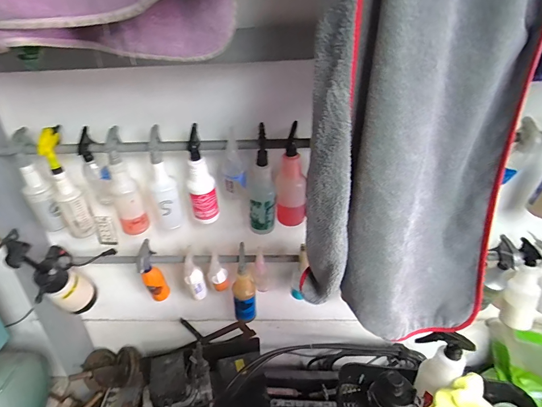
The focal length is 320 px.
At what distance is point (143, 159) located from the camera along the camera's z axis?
93.0 centimetres

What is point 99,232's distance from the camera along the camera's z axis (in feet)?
3.55

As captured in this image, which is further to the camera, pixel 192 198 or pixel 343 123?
pixel 192 198

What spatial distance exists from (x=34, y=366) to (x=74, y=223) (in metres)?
0.65

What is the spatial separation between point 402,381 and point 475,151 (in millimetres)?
409

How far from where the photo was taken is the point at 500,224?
3.481 ft

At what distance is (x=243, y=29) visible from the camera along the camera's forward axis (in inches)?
31.40

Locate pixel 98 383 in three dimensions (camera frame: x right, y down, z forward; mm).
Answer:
(-709, 739, 1244)

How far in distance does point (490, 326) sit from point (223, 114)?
4.274ft

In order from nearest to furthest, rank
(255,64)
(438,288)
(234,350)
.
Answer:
(438,288) < (255,64) < (234,350)

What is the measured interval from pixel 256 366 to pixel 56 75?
1200mm

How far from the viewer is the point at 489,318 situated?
131.9cm

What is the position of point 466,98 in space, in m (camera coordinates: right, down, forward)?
(0.271, -0.147, 0.479)

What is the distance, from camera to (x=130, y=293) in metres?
1.24

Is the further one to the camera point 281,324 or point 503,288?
point 281,324

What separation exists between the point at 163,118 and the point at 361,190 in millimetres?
772

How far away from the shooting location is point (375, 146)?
0.45 metres

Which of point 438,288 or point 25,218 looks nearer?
point 438,288

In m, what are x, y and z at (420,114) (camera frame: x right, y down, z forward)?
(0.194, -0.117, 0.441)

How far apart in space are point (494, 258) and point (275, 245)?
2.217 feet

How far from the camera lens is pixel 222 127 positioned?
99.1 cm

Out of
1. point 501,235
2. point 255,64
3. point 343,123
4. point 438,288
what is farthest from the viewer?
point 501,235

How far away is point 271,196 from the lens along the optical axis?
0.91 meters
